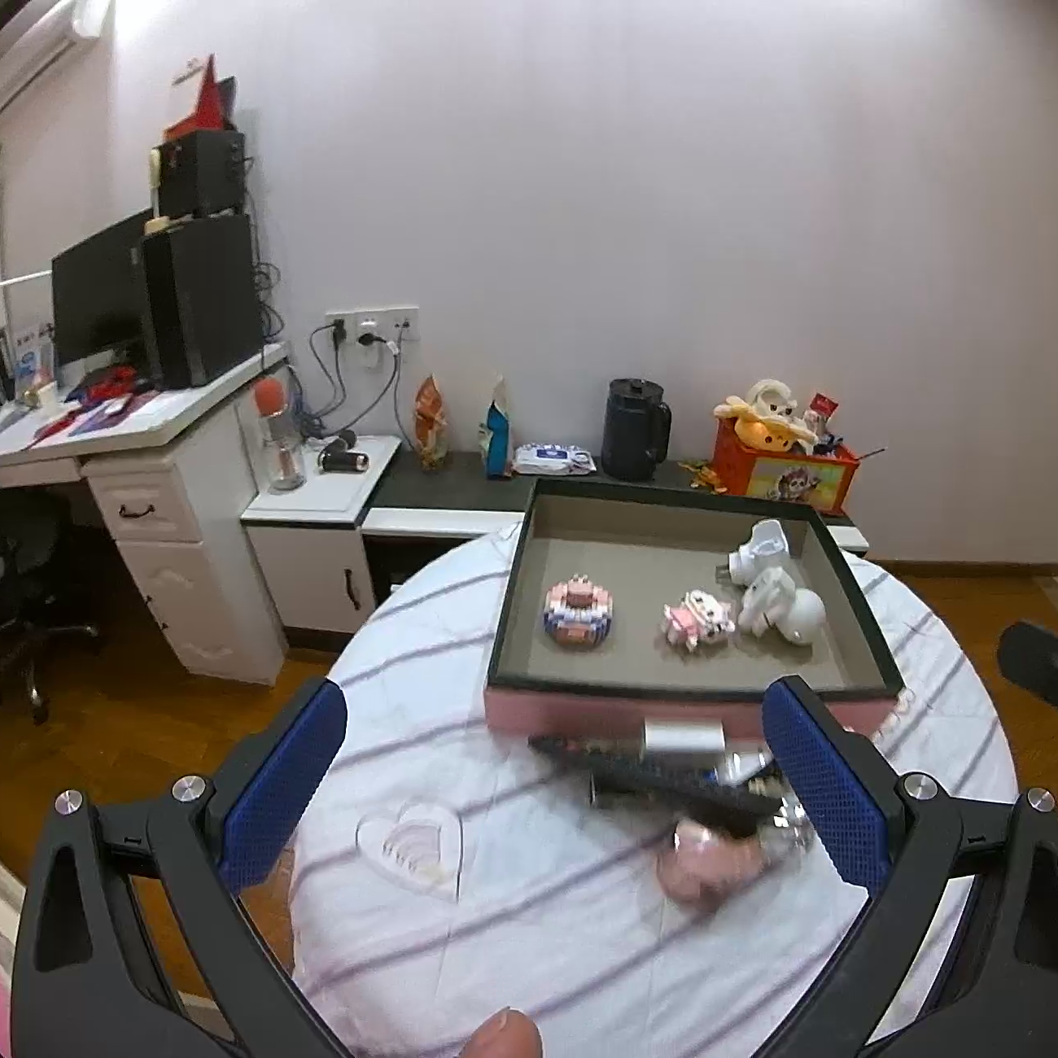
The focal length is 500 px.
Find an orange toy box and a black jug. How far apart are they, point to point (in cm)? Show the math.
Orange toy box: at (767, 475), depth ≈ 109.0 cm
Black jug: at (636, 424), depth ≈ 112.2 cm
Offset across the image ≈ 33.0 cm
Depth offset = 112.2 - 109.0 = 3.2 cm
Distance = sqrt(offset across the image^2 + depth offset^2) = sqrt(33.0^2 + 3.2^2) = 33.2 cm
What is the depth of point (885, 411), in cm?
122.0
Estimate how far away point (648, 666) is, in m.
0.359
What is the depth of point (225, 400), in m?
0.909
